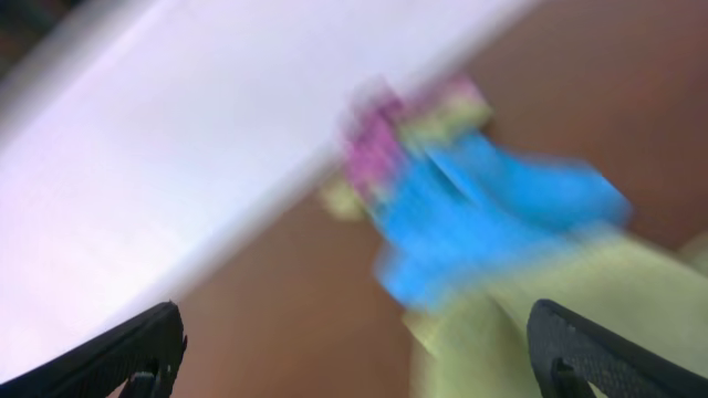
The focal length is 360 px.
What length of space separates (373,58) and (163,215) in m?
0.469

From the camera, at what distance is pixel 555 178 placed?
31.2 centimetres

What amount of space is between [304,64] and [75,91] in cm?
35.0

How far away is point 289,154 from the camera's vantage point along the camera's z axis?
65.2 centimetres

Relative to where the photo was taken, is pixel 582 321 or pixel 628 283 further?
pixel 628 283

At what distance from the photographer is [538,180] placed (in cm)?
32.1

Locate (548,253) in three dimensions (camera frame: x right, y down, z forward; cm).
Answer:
(12.6, 3.6, 22.8)

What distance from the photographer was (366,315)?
1.150 feet

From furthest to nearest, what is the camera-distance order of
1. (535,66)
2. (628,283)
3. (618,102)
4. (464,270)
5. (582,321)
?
1. (535,66)
2. (618,102)
3. (464,270)
4. (628,283)
5. (582,321)

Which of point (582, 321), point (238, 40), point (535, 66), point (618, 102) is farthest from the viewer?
point (238, 40)

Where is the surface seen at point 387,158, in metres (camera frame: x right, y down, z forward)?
(0.041, -0.042, 0.394)

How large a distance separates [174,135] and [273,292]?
12.72 inches

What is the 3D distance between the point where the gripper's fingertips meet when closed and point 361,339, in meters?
0.259

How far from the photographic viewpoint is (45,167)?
1.896 ft

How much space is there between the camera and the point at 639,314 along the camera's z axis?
18.4 cm

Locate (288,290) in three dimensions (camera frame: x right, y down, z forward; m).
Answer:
(-0.080, 0.119, 0.460)

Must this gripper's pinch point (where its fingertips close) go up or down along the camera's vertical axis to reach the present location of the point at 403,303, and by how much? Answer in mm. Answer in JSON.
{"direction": "down", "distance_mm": 64}

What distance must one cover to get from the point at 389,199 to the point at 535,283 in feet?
0.618

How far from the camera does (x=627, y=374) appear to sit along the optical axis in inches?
2.46

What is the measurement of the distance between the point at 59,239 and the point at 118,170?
0.179 m

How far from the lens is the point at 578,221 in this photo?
0.272m

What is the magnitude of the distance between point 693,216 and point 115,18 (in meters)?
0.685

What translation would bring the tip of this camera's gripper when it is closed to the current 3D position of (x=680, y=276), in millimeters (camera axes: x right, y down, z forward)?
(176, 8, 94)

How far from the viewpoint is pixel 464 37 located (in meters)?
0.622

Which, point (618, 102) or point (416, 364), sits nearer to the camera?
point (416, 364)

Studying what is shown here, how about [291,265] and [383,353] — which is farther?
[291,265]

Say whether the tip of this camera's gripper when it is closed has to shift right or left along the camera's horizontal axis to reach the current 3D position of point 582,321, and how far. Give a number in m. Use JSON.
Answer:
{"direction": "right", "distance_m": 0.052}
